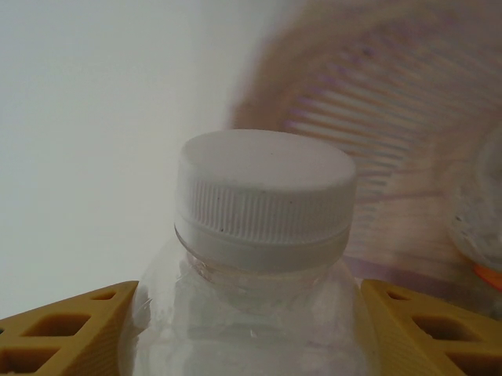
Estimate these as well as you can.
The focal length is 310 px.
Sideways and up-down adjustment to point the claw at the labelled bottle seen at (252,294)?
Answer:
Right: 0.000 m, then up: 0.010 m.
